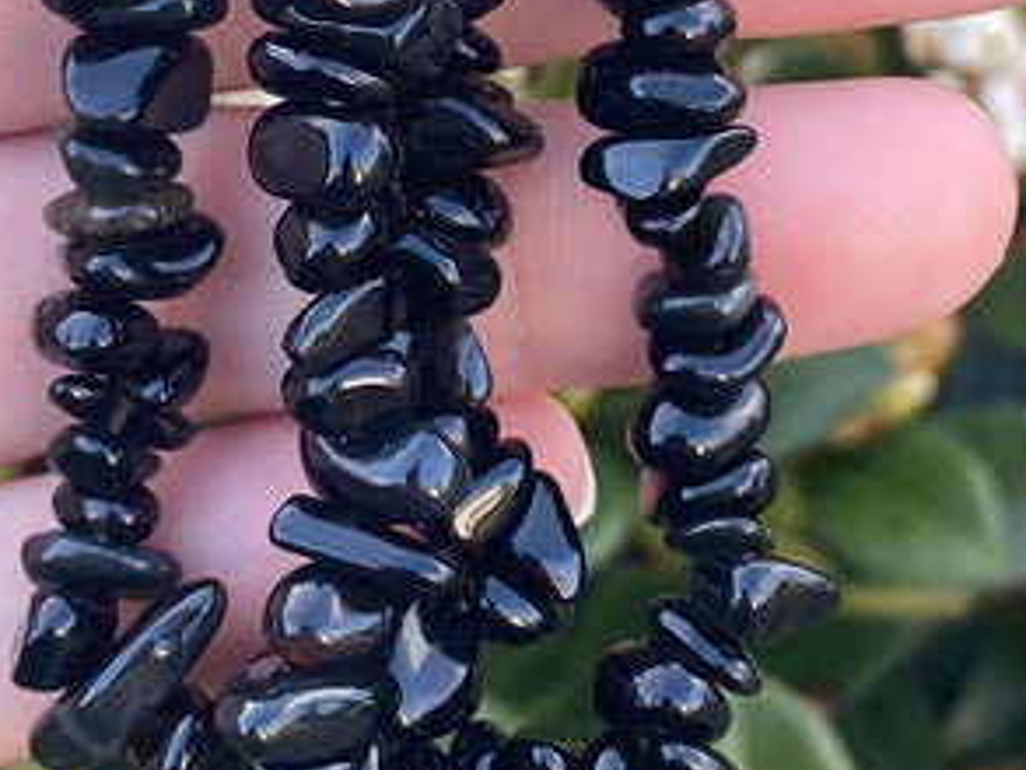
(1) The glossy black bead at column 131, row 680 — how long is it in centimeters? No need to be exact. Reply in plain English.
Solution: Tip to tip, the glossy black bead at column 131, row 680 measures about 1 cm.
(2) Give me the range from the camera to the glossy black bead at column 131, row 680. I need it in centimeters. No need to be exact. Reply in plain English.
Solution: The glossy black bead at column 131, row 680 is at a depth of 15 cm.
